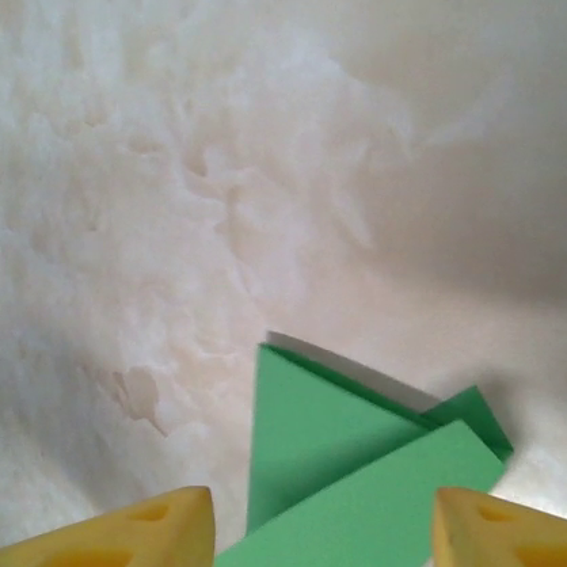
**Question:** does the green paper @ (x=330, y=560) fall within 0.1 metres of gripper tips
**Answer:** Yes

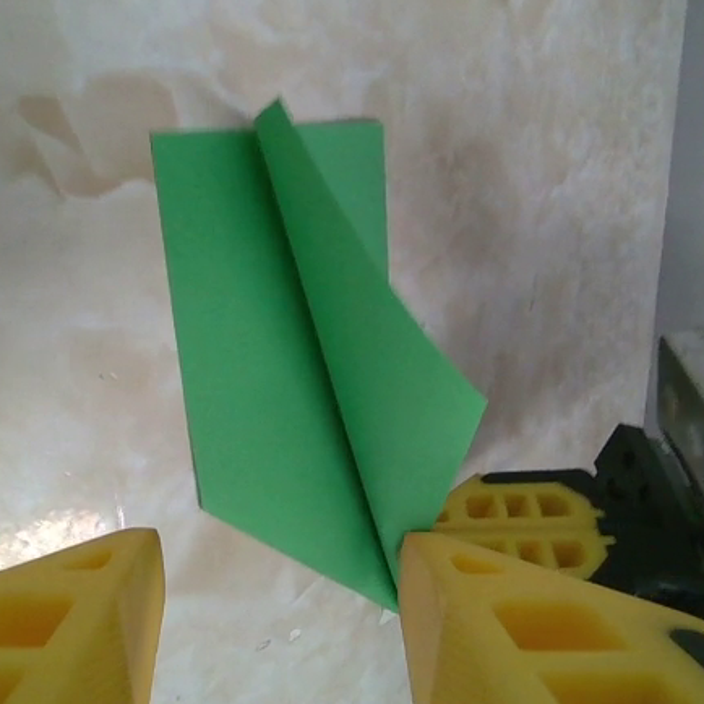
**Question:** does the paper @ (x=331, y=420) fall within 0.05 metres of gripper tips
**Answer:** No

